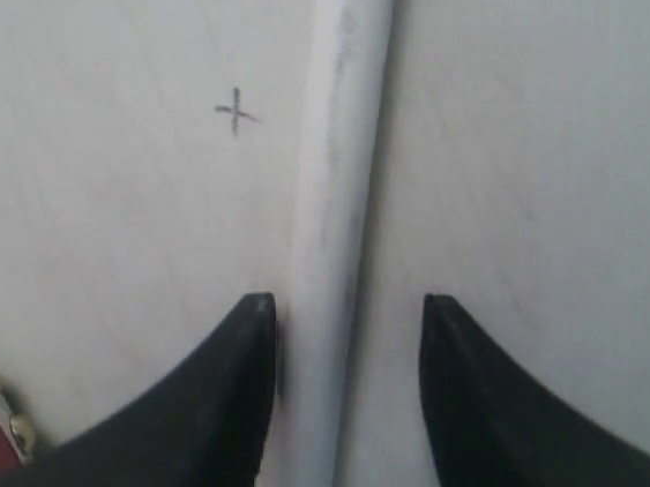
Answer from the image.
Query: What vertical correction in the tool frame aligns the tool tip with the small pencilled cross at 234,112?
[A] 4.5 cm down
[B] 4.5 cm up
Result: B
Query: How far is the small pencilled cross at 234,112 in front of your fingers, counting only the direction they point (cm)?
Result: 1.1 cm
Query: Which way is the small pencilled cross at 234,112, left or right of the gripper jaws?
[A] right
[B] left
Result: B
